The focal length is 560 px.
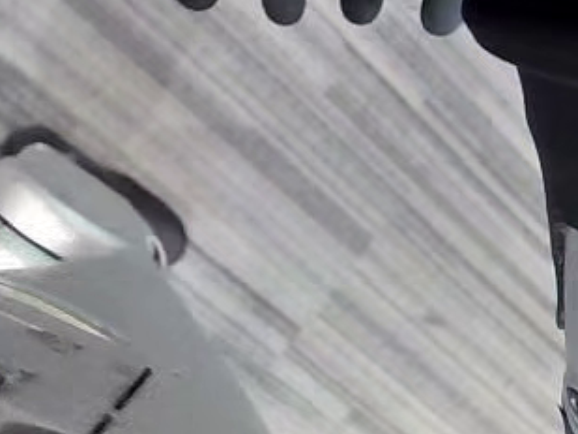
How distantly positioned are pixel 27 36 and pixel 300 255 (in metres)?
0.323

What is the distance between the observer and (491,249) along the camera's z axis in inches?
25.33

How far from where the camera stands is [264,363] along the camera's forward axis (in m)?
0.610

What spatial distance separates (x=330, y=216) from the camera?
589mm

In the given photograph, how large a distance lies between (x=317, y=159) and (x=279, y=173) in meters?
0.041

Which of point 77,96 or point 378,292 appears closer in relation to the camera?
point 77,96

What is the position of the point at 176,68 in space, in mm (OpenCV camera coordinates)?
(-104, -139, 519)

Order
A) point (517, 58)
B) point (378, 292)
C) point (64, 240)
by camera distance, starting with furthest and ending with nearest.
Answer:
point (378, 292) → point (64, 240) → point (517, 58)

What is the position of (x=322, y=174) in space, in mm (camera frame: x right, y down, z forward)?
(36, -44, 578)

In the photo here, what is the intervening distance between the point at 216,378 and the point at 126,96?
35.6 centimetres

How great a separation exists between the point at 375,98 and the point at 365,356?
282 mm

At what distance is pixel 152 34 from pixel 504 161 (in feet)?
1.322

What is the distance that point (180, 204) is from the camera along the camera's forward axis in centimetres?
54.6

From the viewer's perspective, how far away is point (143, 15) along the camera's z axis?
50.2cm

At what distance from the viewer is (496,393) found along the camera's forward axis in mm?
688

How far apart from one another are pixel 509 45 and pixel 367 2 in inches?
5.87

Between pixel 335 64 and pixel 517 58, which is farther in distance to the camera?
pixel 335 64

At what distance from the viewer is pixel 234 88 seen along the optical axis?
1.765 ft

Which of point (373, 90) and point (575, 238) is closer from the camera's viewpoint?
point (575, 238)

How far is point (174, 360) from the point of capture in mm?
193

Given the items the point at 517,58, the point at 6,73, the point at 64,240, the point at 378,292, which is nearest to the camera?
the point at 517,58

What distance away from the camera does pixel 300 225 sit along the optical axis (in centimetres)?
58.3

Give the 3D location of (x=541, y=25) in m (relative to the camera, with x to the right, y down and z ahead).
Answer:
(0.030, -0.023, 0.063)
